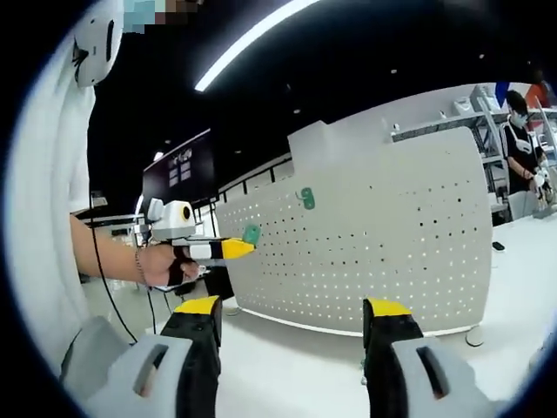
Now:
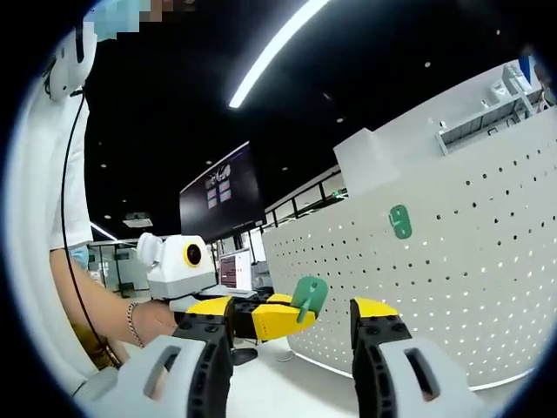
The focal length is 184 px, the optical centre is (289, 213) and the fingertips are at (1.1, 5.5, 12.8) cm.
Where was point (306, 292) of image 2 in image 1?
[250, 233]
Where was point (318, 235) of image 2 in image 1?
[263, 205]
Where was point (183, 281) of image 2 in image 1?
[179, 229]
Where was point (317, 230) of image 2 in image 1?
[258, 202]
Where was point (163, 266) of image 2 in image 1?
[169, 218]
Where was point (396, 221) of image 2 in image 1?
[304, 197]
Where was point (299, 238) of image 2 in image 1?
[248, 207]
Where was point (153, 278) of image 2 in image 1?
[159, 227]
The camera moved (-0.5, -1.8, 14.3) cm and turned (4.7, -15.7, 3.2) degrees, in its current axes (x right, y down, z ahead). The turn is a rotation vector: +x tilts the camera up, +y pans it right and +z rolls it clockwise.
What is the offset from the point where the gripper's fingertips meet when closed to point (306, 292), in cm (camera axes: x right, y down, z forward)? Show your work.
Same point in image 1: (250, 233)
Lens distortion: too large to triangulate
Estimated depth ≈ 15.4 cm
Right of the camera ≈ 1.6 cm
Down from the camera ≈ 7.1 cm
From the fingertips = (right, down, depth) - fingertips = (1.6, 7.1, 15.4) - (1.1, 5.5, 12.8) = (0.5, 1.6, 2.6) cm
Between the fingers? no
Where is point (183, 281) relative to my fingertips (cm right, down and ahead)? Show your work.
Same point in image 1: (179, 229)
Lens distortion: too large to triangulate
Estimated depth ≈ 15.4 cm
Right of the camera ≈ -10.6 cm
Down from the camera ≈ 6.8 cm
From the fingertips = (right, down, depth) - fingertips = (-10.6, 6.8, 15.4) - (1.1, 5.5, 12.8) = (-11.7, 1.3, 2.6) cm
Between the fingers? no
